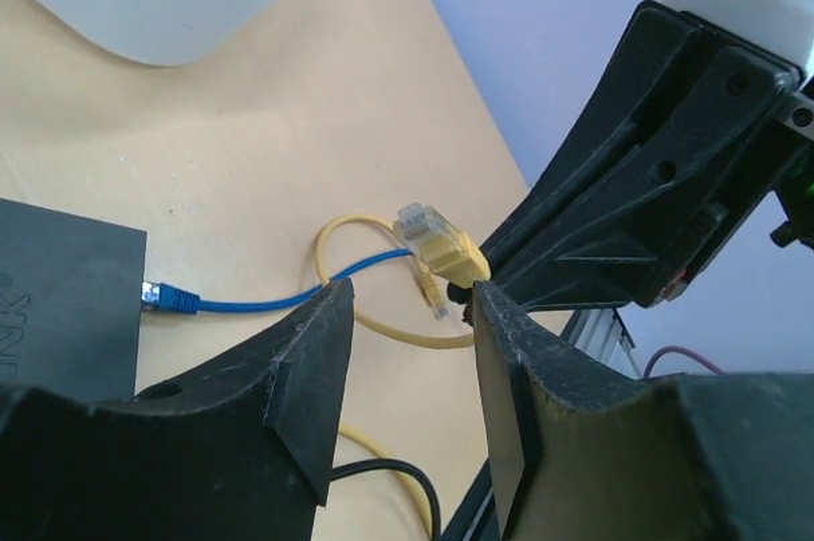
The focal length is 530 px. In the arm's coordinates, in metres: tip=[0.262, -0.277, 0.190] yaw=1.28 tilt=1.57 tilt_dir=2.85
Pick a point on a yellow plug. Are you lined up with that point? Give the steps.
Yellow plug: pixel (441, 245)
Going straight down, the gripper lands at: (131, 428)
Error right in the image ≈ -0.005 m (measured parallel to the ground, though from here the point appears right of the landing spot)
Error up in the image ≈ 0.004 m
Image right, in the arm's axes = (cos(yaw), sin(yaw)) = (cos(1.28), sin(1.28)) = (0.287, 0.958)
Image up, in the arm's axes = (-sin(yaw), cos(yaw)) = (-0.958, 0.287)
Move = error right × image right + error up × image up = -0.005 × (0.287, 0.958) + 0.004 × (-0.958, 0.287) = (-0.005, -0.004) m
New position = tip + move = (0.262, -0.277) + (-0.005, -0.004) = (0.257, -0.281) m
Length of the move = √((-0.005)² + (-0.004)²) = 0.006 m
Lined up (within 0.02 m)? 0.006 < 0.02, so yes
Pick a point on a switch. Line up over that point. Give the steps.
Switch: pixel (61, 292)
Going straight down, the gripper lands at: (131, 428)
Error right in the image ≈ -0.056 m
Error up in the image ≈ 0.037 m
Image right, in the arm's axes = (cos(yaw), sin(yaw)) = (cos(1.28), sin(1.28)) = (0.287, 0.958)
Image up, in the arm's axes = (-sin(yaw), cos(yaw)) = (-0.958, 0.287)
Move = error right × image right + error up × image up = -0.056 × (0.287, 0.958) + 0.037 × (-0.958, 0.287) = (-0.052, -0.043) m
New position = tip + move = (0.262, -0.277) + (-0.052, -0.043) = (0.210, -0.320) m
Length of the move = √((-0.052)² + (-0.043)²) = 0.067 m
Lined up to begin with (within 0.02 m)? 0.067 ≥ 0.02, so no
